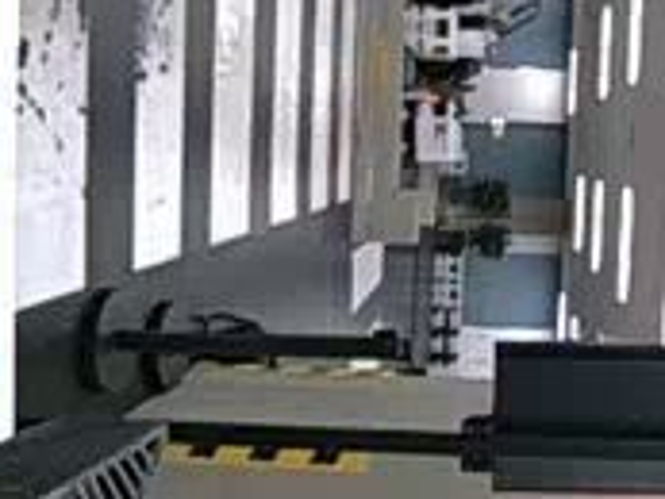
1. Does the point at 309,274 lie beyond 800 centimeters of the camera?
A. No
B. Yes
A
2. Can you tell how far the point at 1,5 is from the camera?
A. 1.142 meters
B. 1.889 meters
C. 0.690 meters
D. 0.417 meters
C
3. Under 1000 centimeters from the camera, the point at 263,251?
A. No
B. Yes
B
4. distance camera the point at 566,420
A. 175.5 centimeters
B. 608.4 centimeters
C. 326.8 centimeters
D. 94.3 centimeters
A
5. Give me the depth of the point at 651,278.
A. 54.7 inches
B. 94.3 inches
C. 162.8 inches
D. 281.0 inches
D
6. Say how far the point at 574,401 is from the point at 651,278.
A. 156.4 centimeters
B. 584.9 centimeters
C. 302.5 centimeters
B
